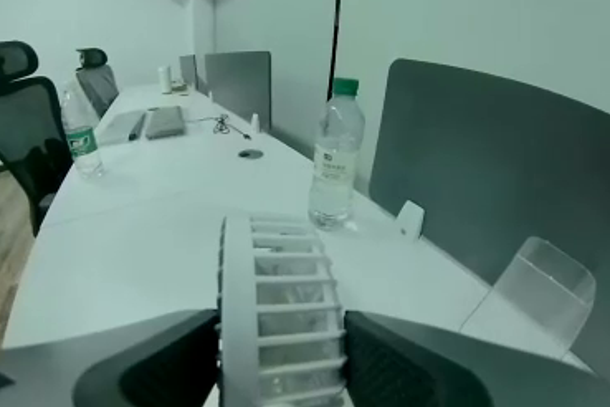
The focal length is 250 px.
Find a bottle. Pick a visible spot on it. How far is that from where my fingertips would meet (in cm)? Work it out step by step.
Where the fingertips would meet: pixel (265, 310), depth ≈ 10.7 cm
Bottle: pixel (339, 139), depth ≈ 31.1 cm
Ahead = object depth - fingertip depth = 31.1 - 10.7 = 20.4 cm
Right of the fingertips ≈ 8.2 cm
Down from the fingertips ≈ -12.2 cm
Total distance = √(ahead² + right² + down²) = √(20.4² + 8.2² + (-12.2)²) = 25.1 cm
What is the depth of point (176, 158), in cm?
61.7
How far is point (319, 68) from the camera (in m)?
0.90
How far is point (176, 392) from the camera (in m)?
0.06
